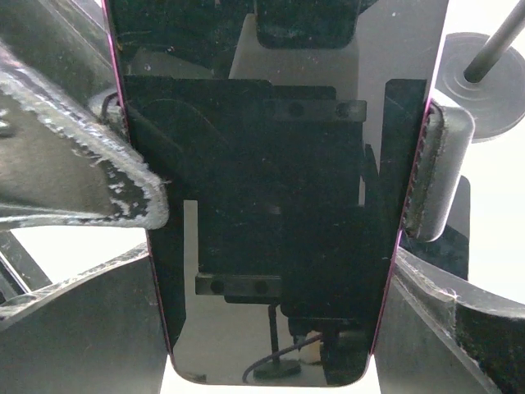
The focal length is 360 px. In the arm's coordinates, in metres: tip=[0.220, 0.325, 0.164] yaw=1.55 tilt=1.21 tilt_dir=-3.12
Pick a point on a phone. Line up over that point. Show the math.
Phone: at (274, 122)
Going straight down, the gripper lands at: (271, 238)
Gap right in the picture: about 0.011 m
Gap up in the picture: about 0.011 m
Picture right, in the arm's axes = (cos(yaw), sin(yaw)) = (cos(1.55), sin(1.55)) = (0.021, 1.000)
Picture up, in the arm's axes = (-sin(yaw), cos(yaw)) = (-1.000, 0.021)
Move = gap right * picture right + gap up * picture up = 0.011 * (0.021, 1.000) + 0.011 * (-1.000, 0.021) = (-0.011, 0.011) m
New position = tip + move = (0.220, 0.325) + (-0.011, 0.011) = (0.209, 0.336) m
Distance to move = sqrt((-0.011)^2 + 0.011^2) = 0.016 m
Lined up before moving (within 0.02 m)? 0.016 < 0.02, so yes
